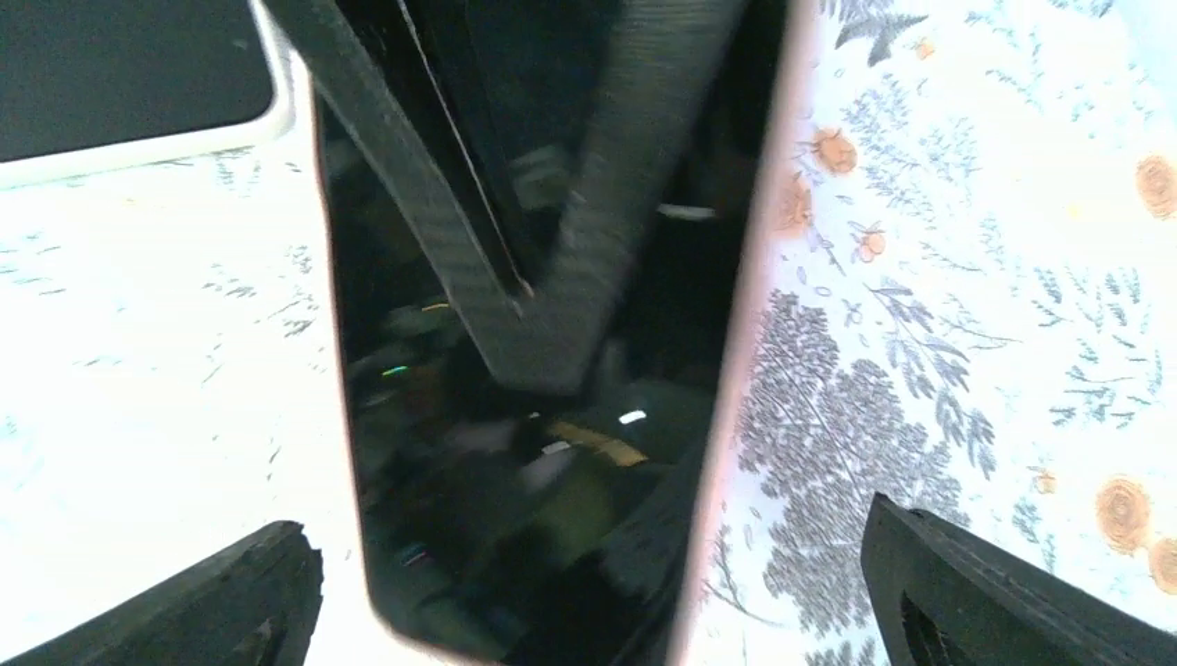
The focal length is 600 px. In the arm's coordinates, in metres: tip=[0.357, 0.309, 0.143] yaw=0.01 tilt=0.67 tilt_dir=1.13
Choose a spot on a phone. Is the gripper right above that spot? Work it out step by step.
Phone: at (145, 82)
Going straight down, the gripper lands at: (494, 483)
Offset right in the picture ≈ -0.116 m
Offset up in the picture ≈ 0.128 m
Picture right, in the arm's axes = (cos(yaw), sin(yaw)) = (cos(0.01), sin(0.01)) = (1.000, 0.010)
Picture up, in the arm's axes = (-sin(yaw), cos(yaw)) = (-0.010, 1.000)
Move = offset right · picture right + offset up · picture up = -0.116 · (1.000, 0.010) + 0.128 · (-0.010, 1.000) = (-0.117, 0.127) m
Target = tip + move = (0.357, 0.309) + (-0.117, 0.127) = (0.240, 0.436) m
Distance to move = √((-0.117)² + 0.127²) = 0.173 m
Lined up (within 0.02 m)? 0.173 ≥ 0.02, so no
